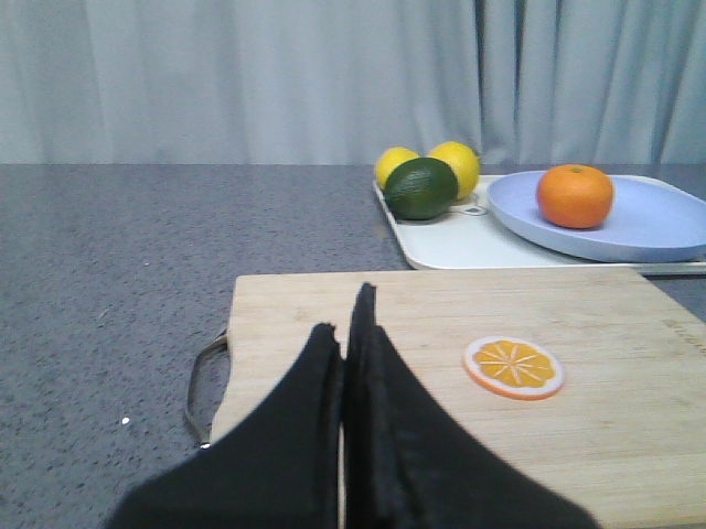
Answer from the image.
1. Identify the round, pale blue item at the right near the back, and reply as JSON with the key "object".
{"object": "plate"}
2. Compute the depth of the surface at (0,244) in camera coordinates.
~50.1 centimeters
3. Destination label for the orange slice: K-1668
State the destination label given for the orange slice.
The destination label is K-1668.
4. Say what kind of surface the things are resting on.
They are on a dark grey speckled countertop.
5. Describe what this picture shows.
A dark gripper reaches over a light wooden board with a flat orange slice on it, while a pale blue plate holding an orange fruit and some yellow and dark green produce sit on a white tray behind.
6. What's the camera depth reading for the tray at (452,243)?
~53.2 centimeters
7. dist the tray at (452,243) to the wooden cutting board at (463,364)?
~22.0 centimeters
